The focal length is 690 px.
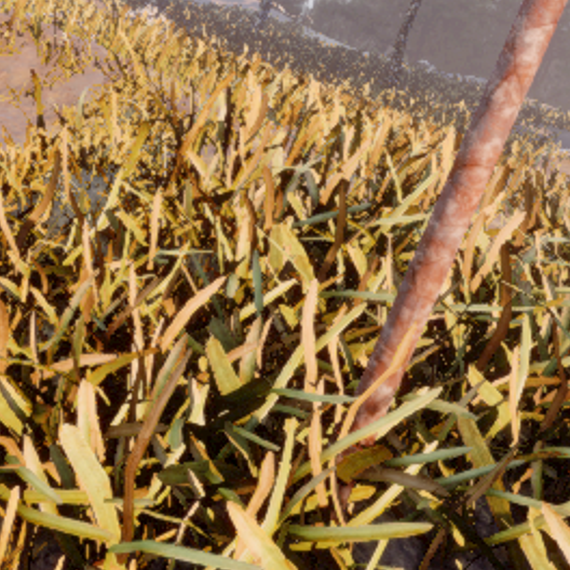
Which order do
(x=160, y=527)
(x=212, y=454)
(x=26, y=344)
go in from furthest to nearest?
(x=26, y=344), (x=212, y=454), (x=160, y=527)

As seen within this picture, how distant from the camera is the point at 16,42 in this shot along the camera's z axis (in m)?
12.5

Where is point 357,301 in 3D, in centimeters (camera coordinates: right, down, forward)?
(43, 5, 457)

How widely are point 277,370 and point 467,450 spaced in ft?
5.27

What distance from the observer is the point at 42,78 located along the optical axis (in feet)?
39.8

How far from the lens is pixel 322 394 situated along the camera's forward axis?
3.42m

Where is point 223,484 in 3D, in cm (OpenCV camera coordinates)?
(-28, 79, 316)

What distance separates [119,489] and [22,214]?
223 cm

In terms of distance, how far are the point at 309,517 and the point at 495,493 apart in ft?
2.74

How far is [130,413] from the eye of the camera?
11.4ft

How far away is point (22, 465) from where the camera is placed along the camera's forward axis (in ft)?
9.74

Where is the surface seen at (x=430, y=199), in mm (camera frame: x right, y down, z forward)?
(1322, -852, 6637)

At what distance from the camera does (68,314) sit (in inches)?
143

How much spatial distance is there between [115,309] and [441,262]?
1909mm

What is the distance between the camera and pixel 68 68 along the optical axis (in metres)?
12.3

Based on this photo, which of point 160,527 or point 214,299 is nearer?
point 160,527

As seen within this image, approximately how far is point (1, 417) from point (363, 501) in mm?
1886

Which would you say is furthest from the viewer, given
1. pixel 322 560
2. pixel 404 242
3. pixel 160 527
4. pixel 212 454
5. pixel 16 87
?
pixel 16 87

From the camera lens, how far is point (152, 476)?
3.40m

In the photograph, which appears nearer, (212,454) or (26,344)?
(212,454)

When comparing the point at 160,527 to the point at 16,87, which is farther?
the point at 16,87

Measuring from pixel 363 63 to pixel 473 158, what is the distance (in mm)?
43506

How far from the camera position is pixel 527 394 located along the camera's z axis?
434 centimetres
